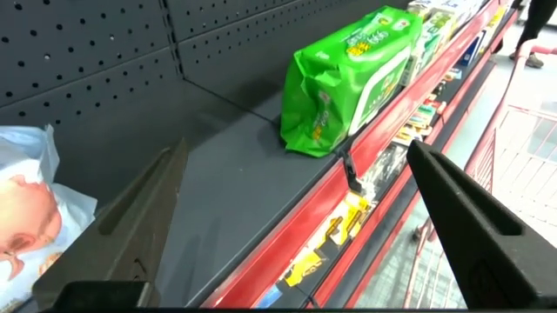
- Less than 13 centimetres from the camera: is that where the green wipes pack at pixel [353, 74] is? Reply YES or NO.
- NO
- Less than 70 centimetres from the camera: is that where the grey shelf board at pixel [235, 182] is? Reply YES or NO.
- YES
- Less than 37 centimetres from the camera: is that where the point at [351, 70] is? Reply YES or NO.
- YES
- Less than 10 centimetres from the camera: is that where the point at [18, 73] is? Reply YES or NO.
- NO
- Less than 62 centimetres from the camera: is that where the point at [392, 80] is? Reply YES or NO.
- YES
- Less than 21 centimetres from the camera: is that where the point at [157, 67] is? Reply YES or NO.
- NO
